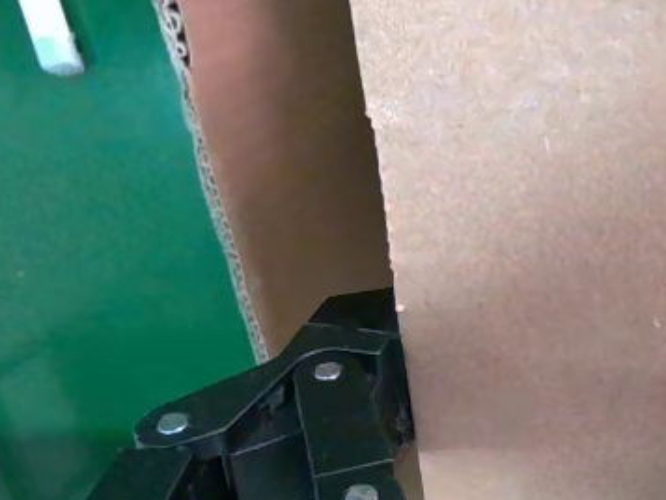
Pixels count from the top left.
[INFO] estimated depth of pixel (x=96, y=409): 170.9 centimetres
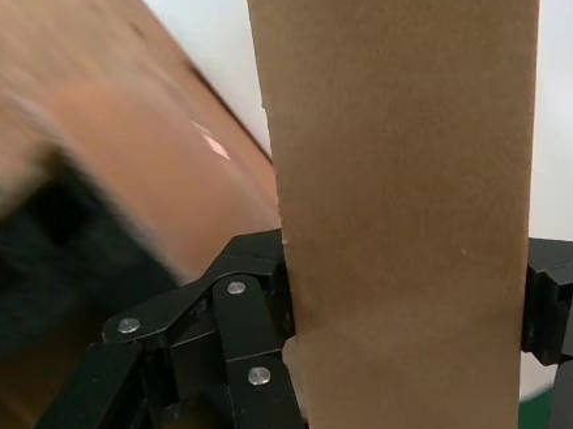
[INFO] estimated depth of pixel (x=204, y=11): 42.7 centimetres
